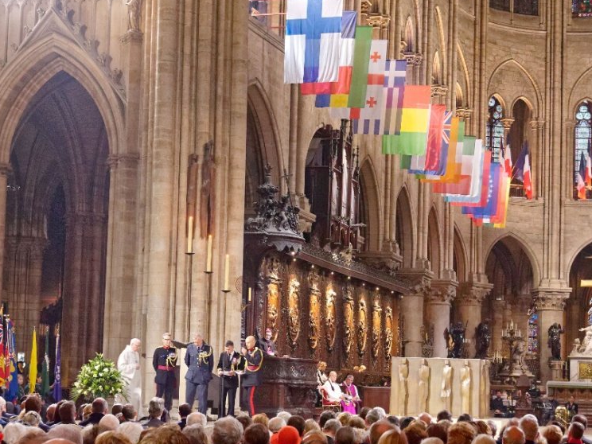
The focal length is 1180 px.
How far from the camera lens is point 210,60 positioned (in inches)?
924

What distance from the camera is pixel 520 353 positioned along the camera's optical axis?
41.0m

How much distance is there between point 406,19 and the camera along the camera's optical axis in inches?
1524

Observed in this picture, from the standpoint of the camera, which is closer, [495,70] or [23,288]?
[23,288]

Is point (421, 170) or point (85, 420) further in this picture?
point (421, 170)

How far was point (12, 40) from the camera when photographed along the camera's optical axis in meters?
25.5

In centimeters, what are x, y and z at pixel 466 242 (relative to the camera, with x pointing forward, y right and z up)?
(4479, 643, -77)

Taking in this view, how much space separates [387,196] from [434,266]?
6.41 m

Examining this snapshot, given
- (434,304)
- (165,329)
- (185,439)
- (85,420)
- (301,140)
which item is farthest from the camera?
(434,304)

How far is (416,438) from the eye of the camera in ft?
30.2

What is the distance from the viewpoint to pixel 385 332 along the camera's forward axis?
3631 cm

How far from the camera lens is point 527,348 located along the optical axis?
149 feet

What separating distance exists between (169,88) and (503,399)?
17.0 m

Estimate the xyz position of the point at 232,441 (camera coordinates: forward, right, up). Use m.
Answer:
(7.55, -0.41, -1.41)

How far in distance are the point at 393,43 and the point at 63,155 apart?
438 inches

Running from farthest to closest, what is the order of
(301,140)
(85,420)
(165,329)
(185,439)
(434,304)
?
(434,304) → (301,140) → (165,329) → (85,420) → (185,439)

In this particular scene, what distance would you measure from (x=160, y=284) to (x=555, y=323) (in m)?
25.9

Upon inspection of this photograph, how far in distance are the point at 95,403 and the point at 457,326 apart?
28383mm

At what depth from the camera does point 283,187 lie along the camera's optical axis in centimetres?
2719

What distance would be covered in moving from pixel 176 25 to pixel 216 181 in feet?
10.4

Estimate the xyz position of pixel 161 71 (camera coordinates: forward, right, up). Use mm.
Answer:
(23037, -2614, 2936)

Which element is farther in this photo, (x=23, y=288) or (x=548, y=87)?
(x=548, y=87)

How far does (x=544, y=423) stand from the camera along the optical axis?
32.7m
